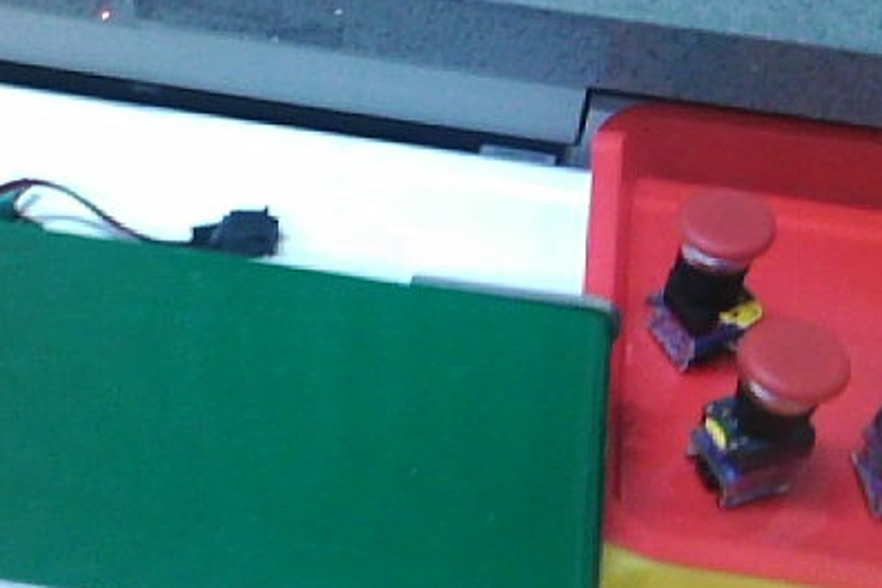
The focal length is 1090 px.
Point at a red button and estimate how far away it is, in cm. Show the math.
Location: (796, 368)
Opposite edges: (758, 323), (822, 400)
Apparent size = √((822 − 758)² + (400 − 323)²) = 100 px
Physical size ≈ 3.6 cm
Distance = focal length × physical size / apparent size = 1090 × 3.6 / 100 = 39.2 cm
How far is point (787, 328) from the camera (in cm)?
39.5
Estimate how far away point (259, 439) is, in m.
0.37
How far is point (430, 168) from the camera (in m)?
0.55
